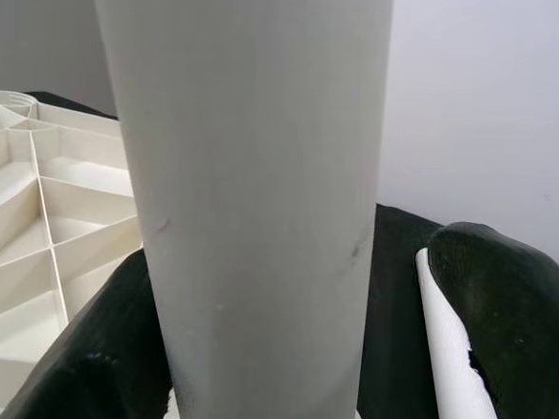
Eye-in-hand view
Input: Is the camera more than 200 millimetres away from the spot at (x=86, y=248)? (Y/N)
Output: Y.
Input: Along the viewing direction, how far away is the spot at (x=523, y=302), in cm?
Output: Depth: 6.6 centimetres.
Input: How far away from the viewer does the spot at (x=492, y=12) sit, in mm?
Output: 401 millimetres, roughly.
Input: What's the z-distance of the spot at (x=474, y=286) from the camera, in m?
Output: That's 0.077 metres.
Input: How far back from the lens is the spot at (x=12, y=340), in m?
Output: Estimated at 0.231 metres.
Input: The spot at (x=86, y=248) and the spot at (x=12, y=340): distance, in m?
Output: That's roughly 0.081 metres.
